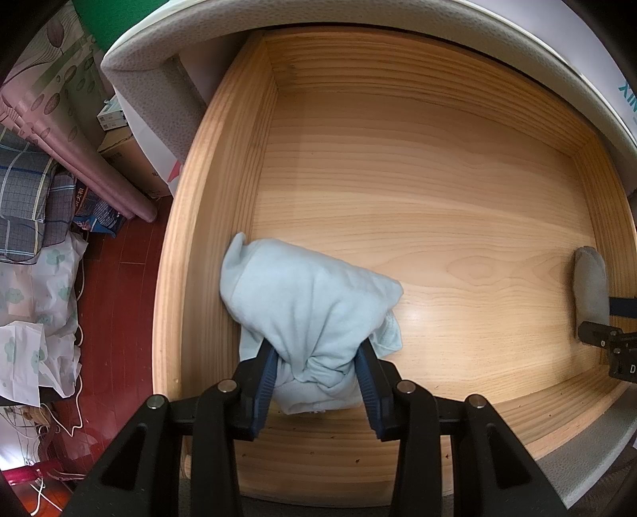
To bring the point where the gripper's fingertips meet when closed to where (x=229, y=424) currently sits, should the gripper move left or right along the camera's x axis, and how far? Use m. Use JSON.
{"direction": "left", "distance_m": 0.026}

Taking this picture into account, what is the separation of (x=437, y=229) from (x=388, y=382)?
0.128 metres

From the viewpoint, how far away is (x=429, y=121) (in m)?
0.182

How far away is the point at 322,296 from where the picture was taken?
4.10 inches

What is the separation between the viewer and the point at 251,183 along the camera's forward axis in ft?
0.533

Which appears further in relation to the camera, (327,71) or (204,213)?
(327,71)

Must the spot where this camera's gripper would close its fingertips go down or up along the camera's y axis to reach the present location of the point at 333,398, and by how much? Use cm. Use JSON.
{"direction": "down", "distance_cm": 2.8}

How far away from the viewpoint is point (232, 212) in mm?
139

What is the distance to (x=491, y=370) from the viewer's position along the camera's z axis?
14.0 cm

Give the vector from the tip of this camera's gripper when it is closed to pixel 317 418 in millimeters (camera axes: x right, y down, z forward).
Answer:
(2, 61, 9)

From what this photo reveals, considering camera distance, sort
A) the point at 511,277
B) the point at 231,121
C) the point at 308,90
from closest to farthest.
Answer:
1. the point at 231,121
2. the point at 511,277
3. the point at 308,90

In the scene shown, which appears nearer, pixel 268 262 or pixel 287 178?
pixel 268 262

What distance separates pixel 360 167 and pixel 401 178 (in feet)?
0.110

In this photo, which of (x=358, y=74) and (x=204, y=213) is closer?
(x=204, y=213)

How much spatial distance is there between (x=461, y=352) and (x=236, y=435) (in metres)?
0.154

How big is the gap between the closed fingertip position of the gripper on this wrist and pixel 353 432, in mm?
75

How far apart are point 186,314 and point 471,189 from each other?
221 mm

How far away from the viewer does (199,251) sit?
0.107 metres

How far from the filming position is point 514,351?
141mm

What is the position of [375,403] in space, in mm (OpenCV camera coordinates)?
(20, 44, 73)

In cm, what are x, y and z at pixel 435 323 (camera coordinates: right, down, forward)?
(8.3, 3.5, 15.1)

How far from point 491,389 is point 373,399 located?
138 mm

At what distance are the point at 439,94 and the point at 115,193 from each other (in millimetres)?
578

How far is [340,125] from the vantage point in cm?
18.4

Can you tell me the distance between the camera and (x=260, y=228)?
0.555ft

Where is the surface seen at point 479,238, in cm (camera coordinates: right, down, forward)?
(12.9, -2.7, 16.0)

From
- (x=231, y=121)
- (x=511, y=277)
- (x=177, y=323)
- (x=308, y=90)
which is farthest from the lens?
(x=308, y=90)
